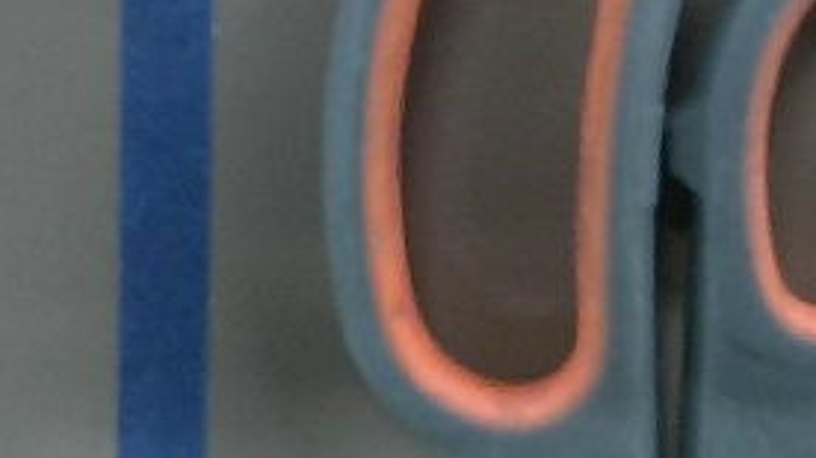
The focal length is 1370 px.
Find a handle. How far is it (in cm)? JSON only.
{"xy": [563, 444], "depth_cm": 14.3}
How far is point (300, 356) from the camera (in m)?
0.153
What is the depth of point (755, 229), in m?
0.141
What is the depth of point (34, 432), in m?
0.154
